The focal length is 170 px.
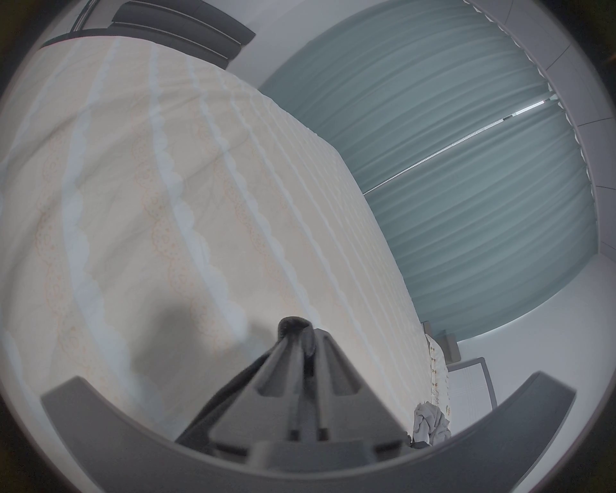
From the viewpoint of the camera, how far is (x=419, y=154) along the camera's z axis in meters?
0.981

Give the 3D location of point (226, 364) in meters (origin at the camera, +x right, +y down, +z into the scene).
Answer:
(-0.053, 0.078, 0.088)

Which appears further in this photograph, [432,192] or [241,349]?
[432,192]

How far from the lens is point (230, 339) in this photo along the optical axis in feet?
0.324

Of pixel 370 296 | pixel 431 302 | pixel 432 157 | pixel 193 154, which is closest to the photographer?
pixel 193 154

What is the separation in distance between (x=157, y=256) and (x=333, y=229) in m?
0.282

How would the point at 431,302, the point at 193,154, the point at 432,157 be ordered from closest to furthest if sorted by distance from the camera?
the point at 193,154, the point at 432,157, the point at 431,302

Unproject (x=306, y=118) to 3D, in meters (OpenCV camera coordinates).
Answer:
(-0.001, -1.147, 1.266)

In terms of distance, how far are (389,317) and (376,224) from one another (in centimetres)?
62.0

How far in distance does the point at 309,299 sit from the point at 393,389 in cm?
31.6

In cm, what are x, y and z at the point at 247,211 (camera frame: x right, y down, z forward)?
(-6.0, -3.5, 16.1)

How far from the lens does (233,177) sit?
0.162 m

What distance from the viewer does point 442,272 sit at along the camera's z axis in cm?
111.5

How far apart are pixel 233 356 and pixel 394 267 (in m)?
0.895

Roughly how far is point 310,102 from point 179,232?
5.567ft

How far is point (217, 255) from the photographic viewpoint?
11.8cm

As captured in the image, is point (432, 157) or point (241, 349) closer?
point (241, 349)

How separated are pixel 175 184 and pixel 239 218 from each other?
0.064 meters

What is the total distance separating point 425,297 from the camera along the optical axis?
4.008ft

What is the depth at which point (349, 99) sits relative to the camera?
1.062m

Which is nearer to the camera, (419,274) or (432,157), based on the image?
(432,157)

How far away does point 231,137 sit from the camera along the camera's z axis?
18.4 centimetres

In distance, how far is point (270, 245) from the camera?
16.8 centimetres
